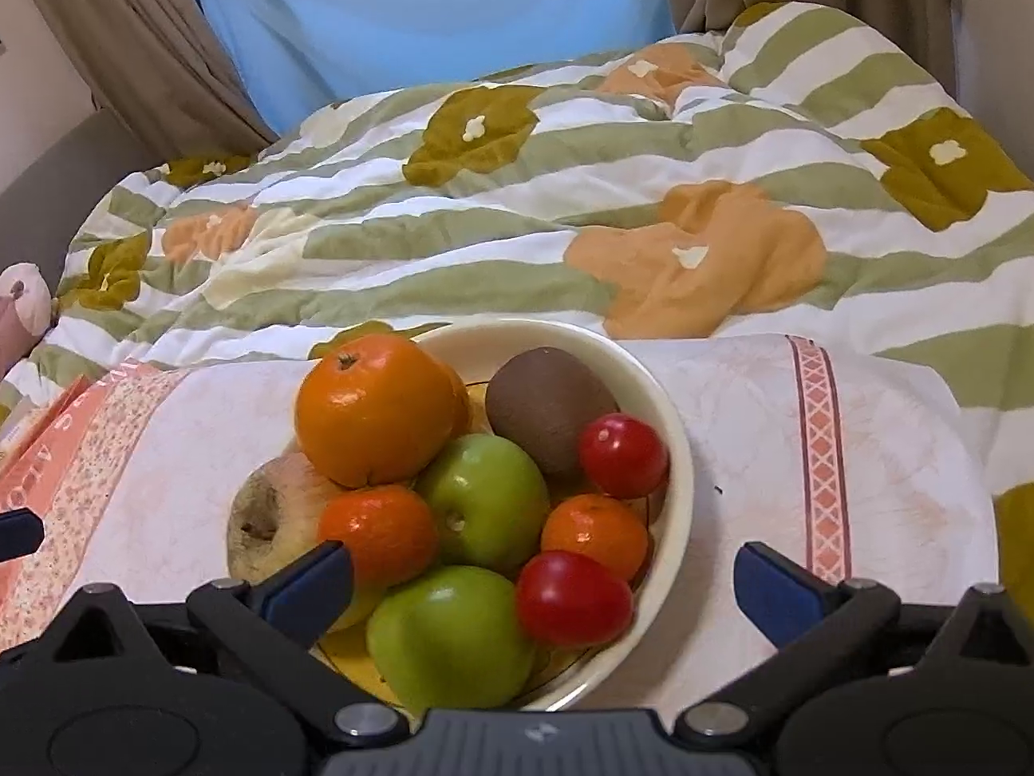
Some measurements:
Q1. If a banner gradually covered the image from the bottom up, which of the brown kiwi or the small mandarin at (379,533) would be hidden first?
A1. the small mandarin

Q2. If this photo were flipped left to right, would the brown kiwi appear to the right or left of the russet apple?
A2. left

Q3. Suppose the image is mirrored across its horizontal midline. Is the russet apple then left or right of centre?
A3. left

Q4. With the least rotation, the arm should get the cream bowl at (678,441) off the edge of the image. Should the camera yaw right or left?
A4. left

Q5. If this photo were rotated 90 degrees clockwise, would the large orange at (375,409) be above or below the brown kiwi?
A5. above

